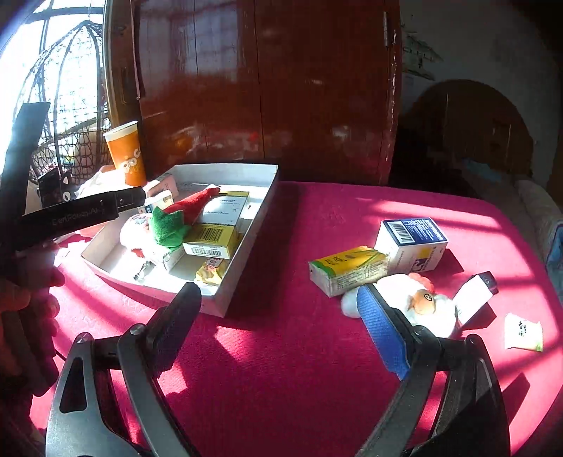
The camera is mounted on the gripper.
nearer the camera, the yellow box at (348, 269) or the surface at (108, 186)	yellow box at (348, 269)
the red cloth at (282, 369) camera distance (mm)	163
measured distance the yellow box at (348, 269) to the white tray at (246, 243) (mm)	122
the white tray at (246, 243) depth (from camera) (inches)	10.1
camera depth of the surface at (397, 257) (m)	0.215
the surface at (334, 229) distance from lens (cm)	31.5
